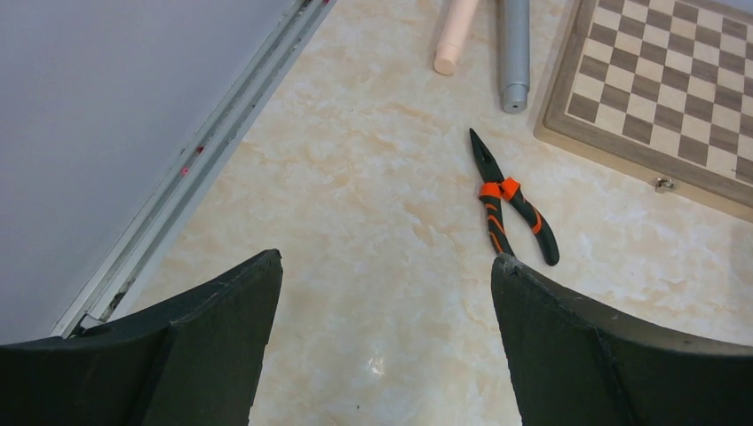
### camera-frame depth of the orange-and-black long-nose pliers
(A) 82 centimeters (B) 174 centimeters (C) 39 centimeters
(C) 39 centimeters

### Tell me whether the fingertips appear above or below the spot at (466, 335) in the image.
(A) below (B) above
(B) above

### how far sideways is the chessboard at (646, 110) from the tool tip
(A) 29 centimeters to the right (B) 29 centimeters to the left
(A) 29 centimeters to the right

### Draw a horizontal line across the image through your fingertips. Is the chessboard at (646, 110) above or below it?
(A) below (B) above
(B) above

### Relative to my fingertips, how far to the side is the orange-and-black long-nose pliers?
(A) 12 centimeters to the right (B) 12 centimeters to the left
(A) 12 centimeters to the right

